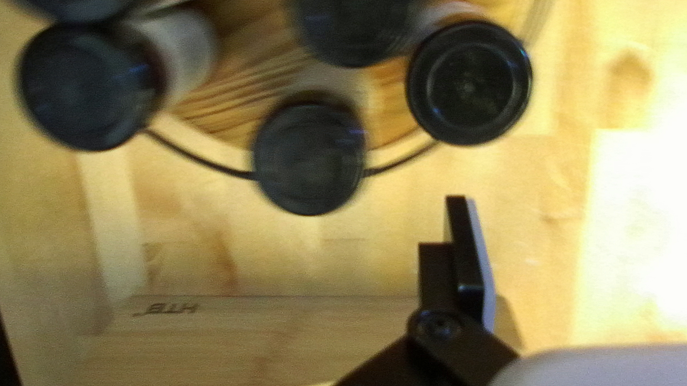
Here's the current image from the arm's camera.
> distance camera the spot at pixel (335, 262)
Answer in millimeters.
Roughly 381 mm.
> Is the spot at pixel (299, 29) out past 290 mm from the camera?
No.
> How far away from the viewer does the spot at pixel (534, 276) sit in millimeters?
Roughly 378 mm.
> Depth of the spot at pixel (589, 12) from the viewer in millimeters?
Roughly 307 mm.
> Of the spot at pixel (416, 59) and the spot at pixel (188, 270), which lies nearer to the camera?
The spot at pixel (416, 59).
